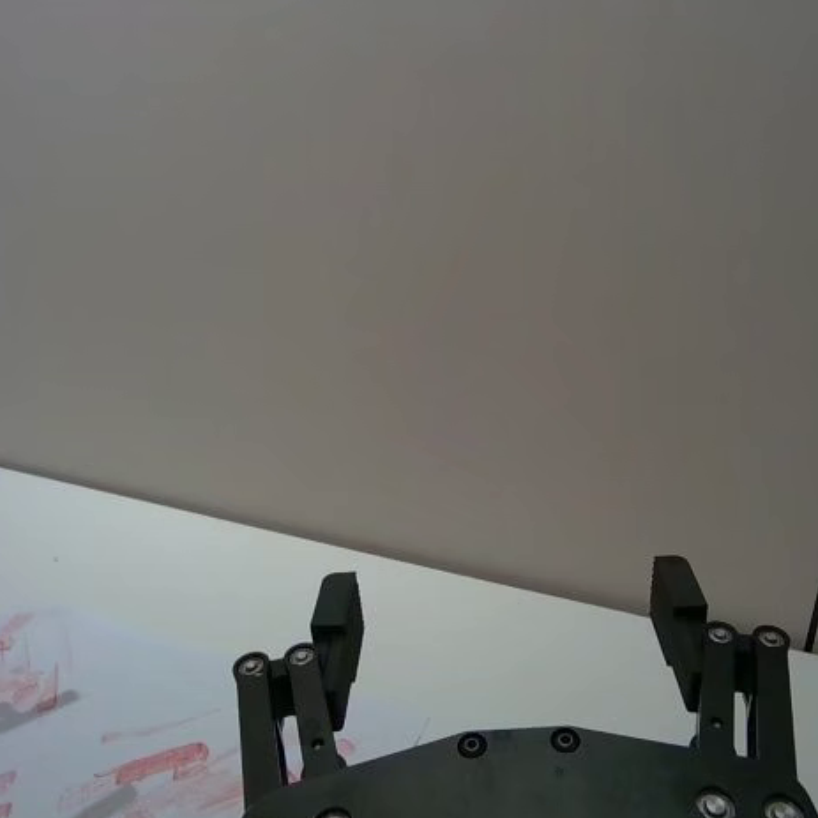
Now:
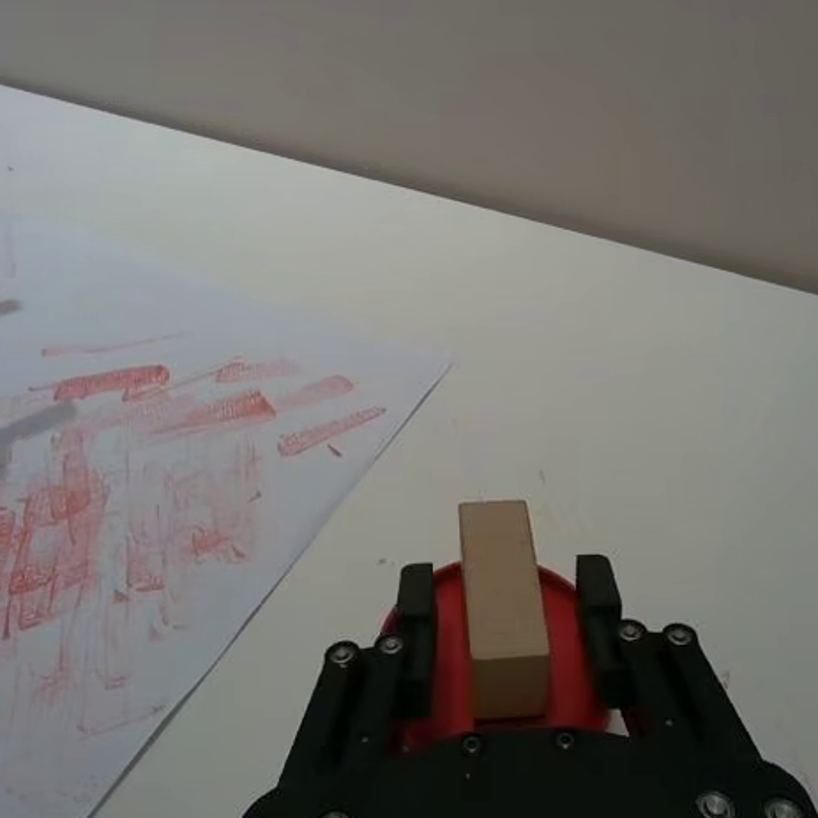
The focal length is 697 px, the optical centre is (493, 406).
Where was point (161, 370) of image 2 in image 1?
[201, 747]
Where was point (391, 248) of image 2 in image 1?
[371, 617]
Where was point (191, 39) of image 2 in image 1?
[208, 448]
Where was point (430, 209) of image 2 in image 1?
[398, 577]
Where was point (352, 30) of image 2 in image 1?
[336, 446]
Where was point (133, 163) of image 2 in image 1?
[157, 549]
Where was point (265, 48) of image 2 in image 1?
[267, 456]
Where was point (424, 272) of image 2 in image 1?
[399, 638]
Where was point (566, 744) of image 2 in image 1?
on the gripper
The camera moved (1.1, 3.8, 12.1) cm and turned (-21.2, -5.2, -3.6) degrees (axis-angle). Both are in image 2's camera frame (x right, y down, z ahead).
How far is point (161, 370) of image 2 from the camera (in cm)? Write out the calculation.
In image 1: (201, 747)
Lens distortion: small
With the camera's turn undone = (201, 747) rotated by (21.2, 5.2, 3.6) degrees = (286, 445)
Shift in x = 286 - 161 = 125 px
Pixels from centre = 286 - 493 = -207 px
Depth = (focal length * move right - pixels from centre * move ahead) / shift = (697 * 1.1 - (-207) * 12.1) / 125 = (766.7 - (-2504.7)) / 125 = 3271.4 / 125 = 26.2 cm
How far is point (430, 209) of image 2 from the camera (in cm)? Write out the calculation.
In image 1: (398, 577)
Lens distortion: small
With the camera's turn undone = (398, 577) rotated by (21.2, 5.2, 3.6) degrees = (462, 311)
Shift in y = 311 - 209 = 102 px
Pixels from centre = 311 - 406 = -95 px
Depth = (focal length * move down - pixels from centre * move ahead) / shift = (697 * 3.8 - (-95) * 12.1) / 102 = (2648.6 - (-1149.5)) / 102 = 3798.1 / 102 = 37.2 cm
